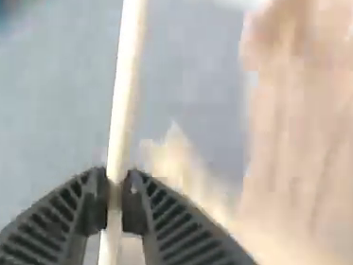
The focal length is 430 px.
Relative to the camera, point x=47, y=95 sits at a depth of 17.8 in.
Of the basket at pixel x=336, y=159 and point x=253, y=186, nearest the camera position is the basket at pixel x=336, y=159.
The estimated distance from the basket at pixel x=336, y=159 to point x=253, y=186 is 3.7 in.
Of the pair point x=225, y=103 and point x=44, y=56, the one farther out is point x=44, y=56.
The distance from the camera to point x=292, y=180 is 10.5 in.
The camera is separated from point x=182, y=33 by 19.1 in.
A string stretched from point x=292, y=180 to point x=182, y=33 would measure 10.5 in.
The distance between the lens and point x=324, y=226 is 11.2 in.
